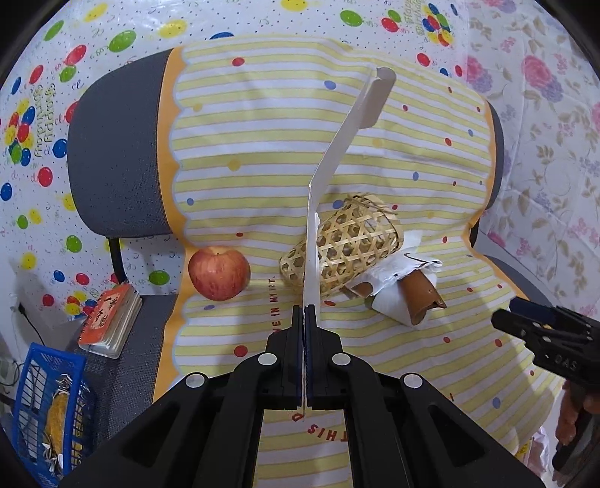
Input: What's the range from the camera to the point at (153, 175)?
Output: 23.5 cm
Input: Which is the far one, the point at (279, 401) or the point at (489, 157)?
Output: The point at (489, 157)
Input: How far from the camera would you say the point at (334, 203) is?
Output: 30.3 cm
